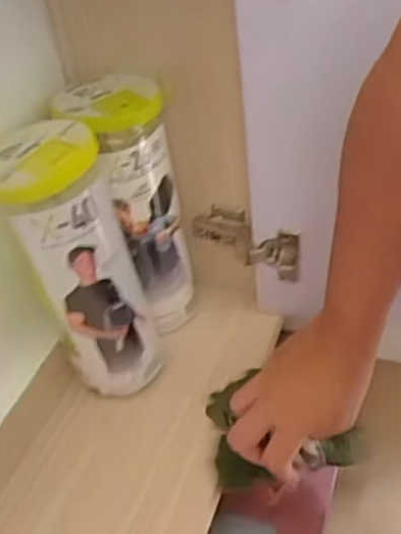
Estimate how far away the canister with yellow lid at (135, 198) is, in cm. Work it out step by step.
Opposite edges: (67, 87), (186, 322)
Physical span ~ 22.7 cm
Apparent span = sqrt((186 - 67)**2 + (322 - 87)**2) = 263 px
Focal length ~ 630 px
Depth = focal length * physical span / apparent span = 630 * 22.7 / 263 = 54.4 cm
